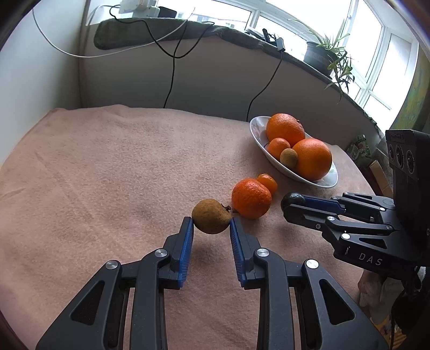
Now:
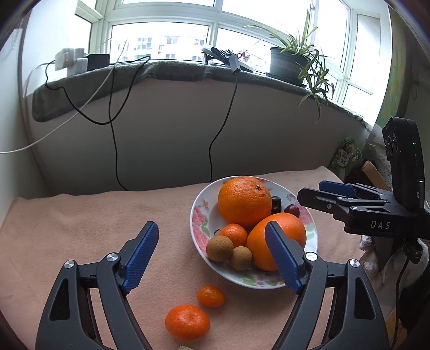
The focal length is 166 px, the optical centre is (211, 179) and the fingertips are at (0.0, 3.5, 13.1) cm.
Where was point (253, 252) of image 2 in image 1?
[298, 155]
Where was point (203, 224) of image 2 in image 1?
[257, 136]
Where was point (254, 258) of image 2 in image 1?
[298, 161]
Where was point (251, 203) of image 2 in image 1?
[294, 127]
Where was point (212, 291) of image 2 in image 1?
[269, 177]
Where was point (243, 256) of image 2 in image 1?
[292, 153]
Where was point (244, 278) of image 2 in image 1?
[292, 172]
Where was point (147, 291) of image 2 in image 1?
[210, 173]
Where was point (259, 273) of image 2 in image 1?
[299, 175]
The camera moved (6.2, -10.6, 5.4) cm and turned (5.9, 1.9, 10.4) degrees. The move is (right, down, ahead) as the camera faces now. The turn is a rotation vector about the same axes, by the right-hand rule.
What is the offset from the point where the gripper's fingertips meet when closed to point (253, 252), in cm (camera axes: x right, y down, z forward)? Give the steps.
Match in image 1: (298, 155)
Lens distortion: too large to triangulate
Depth by eye ≈ 15.4 cm
Right of the camera ≈ 4.3 cm
Down from the camera ≈ 7.5 cm
From the fingertips = (right, down, depth) - fingertips = (4.3, 7.5, 15.4) - (0.0, 3.5, 13.1) = (4.3, 4.0, 2.3) cm
Between the fingers? no
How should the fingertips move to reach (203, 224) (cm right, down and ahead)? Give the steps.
Match in image 1: (257, 136)
Lens distortion: small
Without the rotation = (257, 136) rotated by (-5.9, -1.9, -10.4) degrees = (243, 147)
Disparity in y = 147 - 224 = -77 px
Pixels from centre = 147 - 179 = -32 px
Depth = (focal length · move down - pixels from centre · move ahead) / disparity = (166 · (-10.6) - (-32) · 5.4) / (-77) = (-1759.6 - (-172.8)) / (-77) = -1586.8 / (-77) = 20.6 cm
Right of the camera ≈ -1.1 cm
Down from the camera ≈ 5.8 cm
From the fingertips = (right, down, depth) - fingertips = (-1.1, 5.8, 20.6) - (0.0, 3.5, 13.1) = (-1.1, 2.3, 7.5) cm
Between the fingers? no
